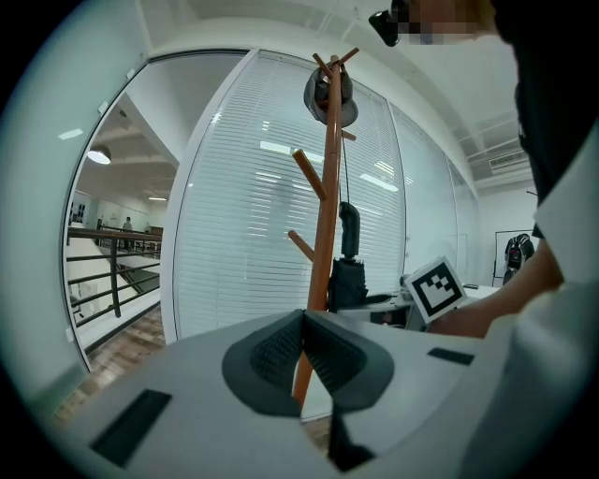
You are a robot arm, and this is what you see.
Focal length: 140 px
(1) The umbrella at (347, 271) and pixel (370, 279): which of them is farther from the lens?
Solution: pixel (370, 279)
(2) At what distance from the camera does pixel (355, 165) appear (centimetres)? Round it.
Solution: 62 cm
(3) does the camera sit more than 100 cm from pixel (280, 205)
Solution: no
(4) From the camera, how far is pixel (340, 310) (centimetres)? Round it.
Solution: 22 cm
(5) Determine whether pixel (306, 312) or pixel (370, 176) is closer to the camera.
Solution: pixel (306, 312)
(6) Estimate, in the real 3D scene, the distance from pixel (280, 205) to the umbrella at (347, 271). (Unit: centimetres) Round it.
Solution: 37 cm
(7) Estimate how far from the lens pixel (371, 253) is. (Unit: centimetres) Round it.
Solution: 62 cm
